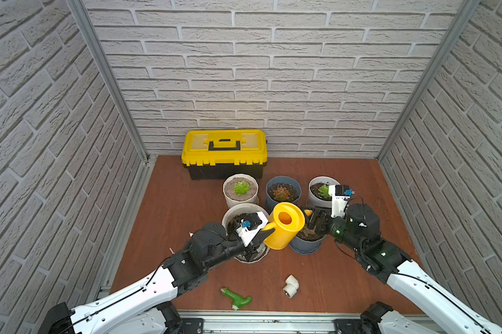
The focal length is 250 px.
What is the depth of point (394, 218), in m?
1.02
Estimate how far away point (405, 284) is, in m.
0.50
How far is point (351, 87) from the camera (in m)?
0.98
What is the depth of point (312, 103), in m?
1.04
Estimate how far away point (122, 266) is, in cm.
89.3
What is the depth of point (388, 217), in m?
1.02
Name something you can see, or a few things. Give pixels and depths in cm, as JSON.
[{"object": "green spray nozzle", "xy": [238, 302], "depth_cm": 79.9}, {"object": "white PVC elbow fitting", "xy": [292, 285], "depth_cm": 82.1}, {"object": "yellow black plastic toolbox", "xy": [208, 154], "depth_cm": 101.7}]
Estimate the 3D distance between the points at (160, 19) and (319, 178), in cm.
79.3
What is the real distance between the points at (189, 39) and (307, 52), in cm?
41.0
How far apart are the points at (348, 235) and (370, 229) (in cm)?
7.7
